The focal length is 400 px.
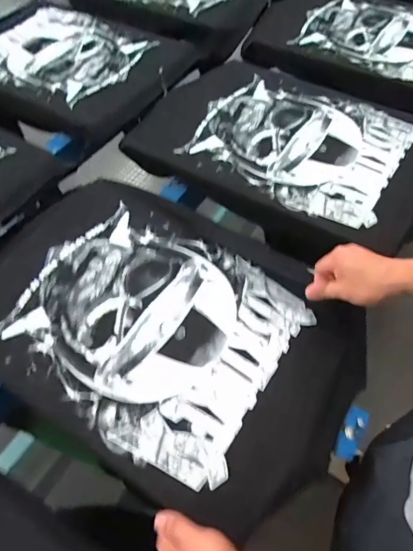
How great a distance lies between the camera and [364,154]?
2.694 ft

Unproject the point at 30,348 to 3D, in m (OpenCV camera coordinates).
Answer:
(-0.271, 0.117, 0.681)

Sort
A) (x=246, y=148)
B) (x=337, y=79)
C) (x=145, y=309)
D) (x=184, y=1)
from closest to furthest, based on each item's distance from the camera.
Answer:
(x=145, y=309) < (x=246, y=148) < (x=337, y=79) < (x=184, y=1)

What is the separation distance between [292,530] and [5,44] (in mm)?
1497

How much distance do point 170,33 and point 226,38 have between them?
198mm

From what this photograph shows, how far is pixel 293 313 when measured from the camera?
63.7cm

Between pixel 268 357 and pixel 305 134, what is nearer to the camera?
pixel 268 357

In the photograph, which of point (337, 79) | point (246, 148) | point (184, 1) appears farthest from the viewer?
point (184, 1)

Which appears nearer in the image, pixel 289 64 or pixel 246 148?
pixel 246 148

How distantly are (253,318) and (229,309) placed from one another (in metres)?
0.043

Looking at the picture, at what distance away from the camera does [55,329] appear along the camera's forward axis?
0.692 metres

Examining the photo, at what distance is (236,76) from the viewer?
1094 millimetres

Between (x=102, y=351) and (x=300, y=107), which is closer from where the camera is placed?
(x=102, y=351)

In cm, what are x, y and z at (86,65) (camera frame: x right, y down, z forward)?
(-30.2, -54.9, 112.1)

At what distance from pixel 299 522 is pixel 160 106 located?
107.4 cm

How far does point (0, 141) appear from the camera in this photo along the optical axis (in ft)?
3.275

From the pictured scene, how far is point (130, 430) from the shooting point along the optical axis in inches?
23.00

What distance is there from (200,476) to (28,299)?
1.369 feet

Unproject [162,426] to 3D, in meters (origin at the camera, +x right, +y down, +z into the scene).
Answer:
(-0.058, 0.214, 0.579)

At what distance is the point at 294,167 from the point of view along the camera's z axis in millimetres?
859

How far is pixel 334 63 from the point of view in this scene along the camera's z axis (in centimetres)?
103.3

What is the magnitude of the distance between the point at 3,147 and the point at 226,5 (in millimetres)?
824

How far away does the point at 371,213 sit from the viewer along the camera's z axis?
73.2 cm
